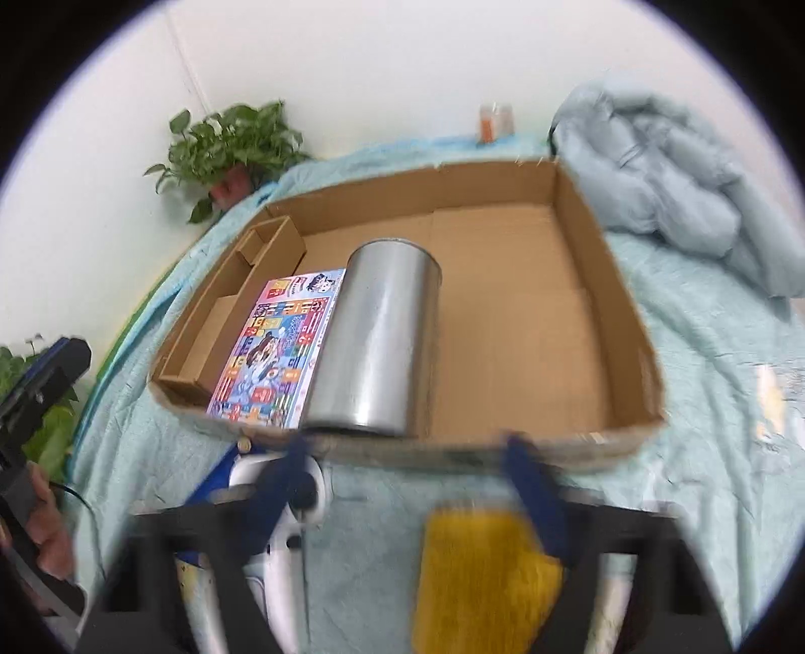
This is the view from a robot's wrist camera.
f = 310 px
Input: Would the potted plant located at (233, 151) be left of centre in a horizontally flipped copy of this image?
Output: no
Input: After spinning the image a full circle, would the potted plant lie left or right of centre?
Output: left
